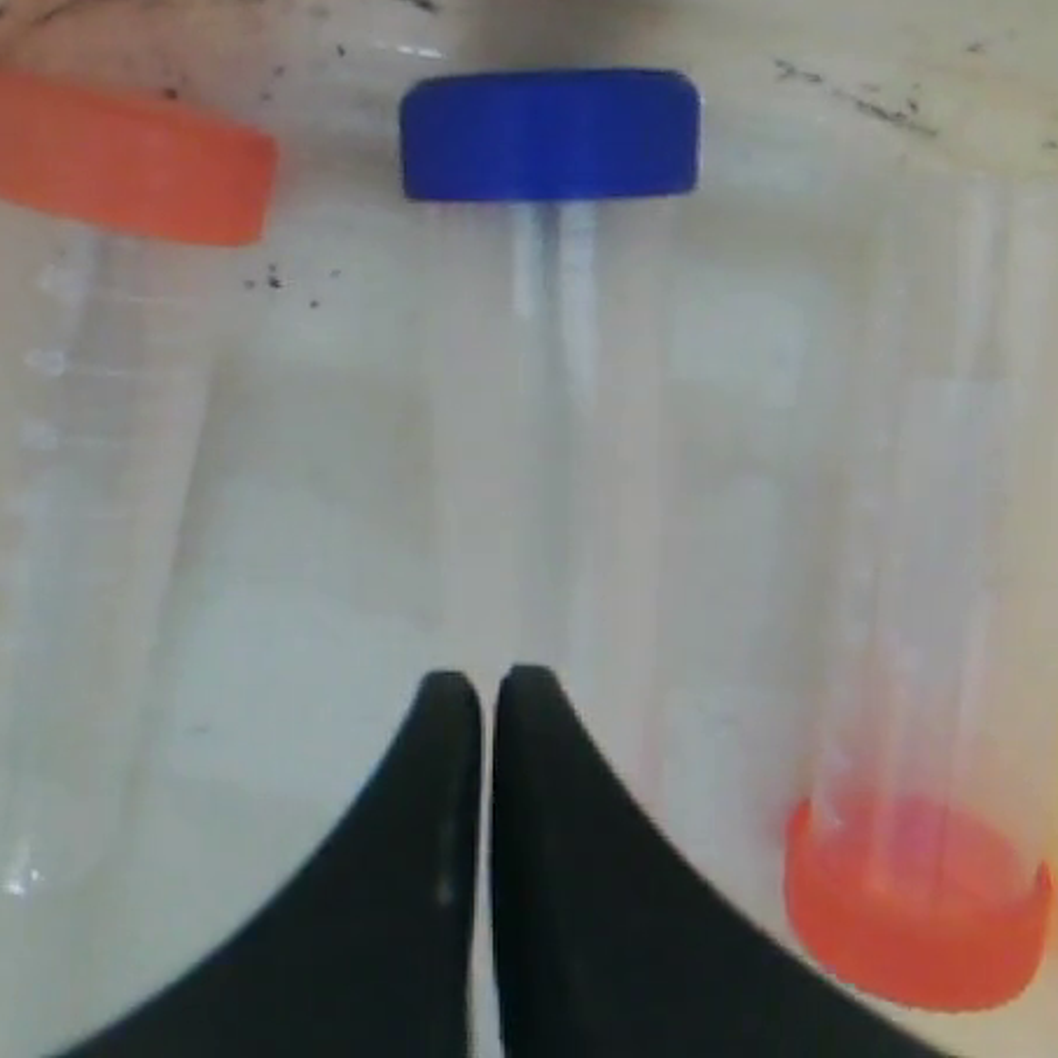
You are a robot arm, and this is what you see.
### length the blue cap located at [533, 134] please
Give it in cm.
3.5 cm

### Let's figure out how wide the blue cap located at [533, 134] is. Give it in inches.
0.5 in

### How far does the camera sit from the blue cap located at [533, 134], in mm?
127 mm

